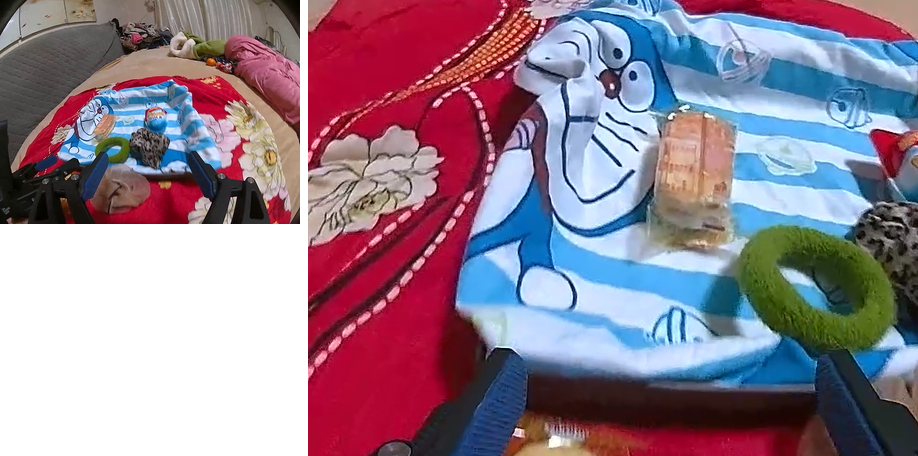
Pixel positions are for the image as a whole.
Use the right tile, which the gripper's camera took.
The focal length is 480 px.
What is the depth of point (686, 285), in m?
0.22
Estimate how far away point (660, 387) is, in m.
0.15
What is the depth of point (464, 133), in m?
0.26
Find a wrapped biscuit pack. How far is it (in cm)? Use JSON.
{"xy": [692, 180], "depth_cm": 22.9}
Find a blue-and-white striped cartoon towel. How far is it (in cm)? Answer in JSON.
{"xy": [761, 72], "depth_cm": 30.9}
